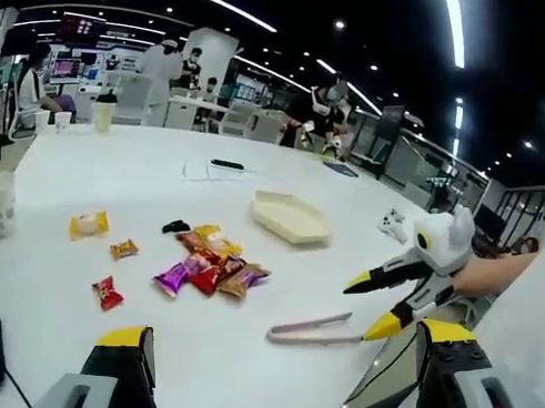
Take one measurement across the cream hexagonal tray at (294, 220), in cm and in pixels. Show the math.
True size ≈ 21.5 cm
Edges: (253, 198), (329, 238)
Size in pixels = √((329 − 253)² + (238 − 198)²) = 86 px
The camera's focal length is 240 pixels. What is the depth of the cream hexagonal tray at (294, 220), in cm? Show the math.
Distance = focal length × true size ÷ size in pixels = 240 × 21.5 ÷ 86 = 60.0 cm
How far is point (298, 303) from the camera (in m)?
0.341
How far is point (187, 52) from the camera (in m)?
4.172
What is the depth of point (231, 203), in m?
0.552
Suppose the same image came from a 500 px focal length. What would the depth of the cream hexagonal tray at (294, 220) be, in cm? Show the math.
Distance = focal length × true size ÷ size in pixels = 500 × 21.5 ÷ 86 = 125.0 cm
